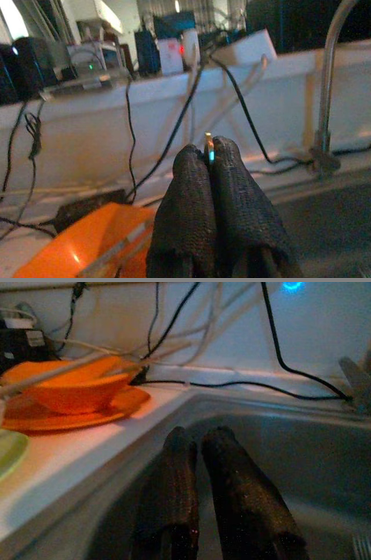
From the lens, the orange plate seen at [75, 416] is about 0.320 metres away.
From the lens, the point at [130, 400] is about 0.361 metres away.
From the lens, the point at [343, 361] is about 0.306 metres away.
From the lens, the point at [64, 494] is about 0.183 metres away.
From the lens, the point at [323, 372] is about 0.388 metres away.
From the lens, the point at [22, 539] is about 0.145 metres away.
